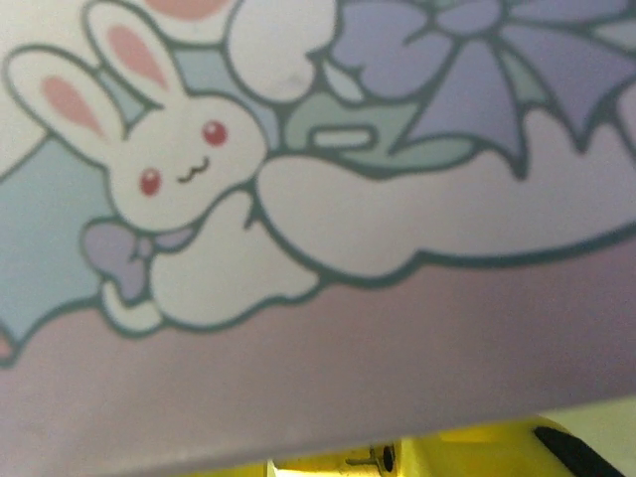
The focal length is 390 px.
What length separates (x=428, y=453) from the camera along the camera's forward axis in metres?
0.06

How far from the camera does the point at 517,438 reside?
0.198 ft

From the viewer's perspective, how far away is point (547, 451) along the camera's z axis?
5.7 centimetres

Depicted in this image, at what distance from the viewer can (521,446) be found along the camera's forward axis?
0.06 meters

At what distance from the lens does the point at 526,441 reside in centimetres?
6.0
